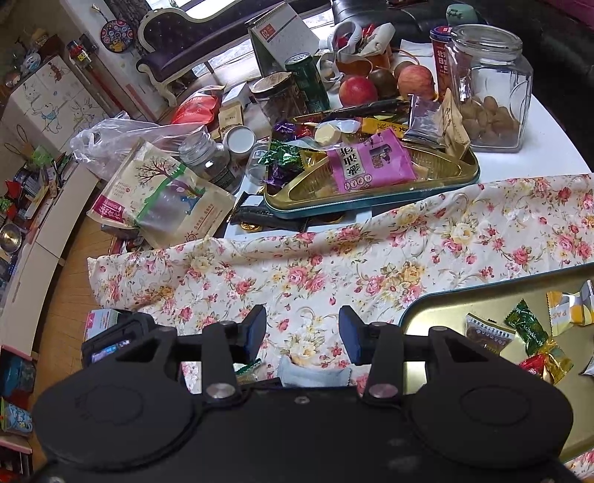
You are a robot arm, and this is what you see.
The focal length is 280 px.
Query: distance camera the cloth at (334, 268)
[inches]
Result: 13.6 inches
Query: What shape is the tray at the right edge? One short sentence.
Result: It's rectangular with rounded corners.
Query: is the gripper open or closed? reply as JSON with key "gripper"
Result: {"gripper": "open"}
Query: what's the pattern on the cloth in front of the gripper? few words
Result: Pink and red flowers on white
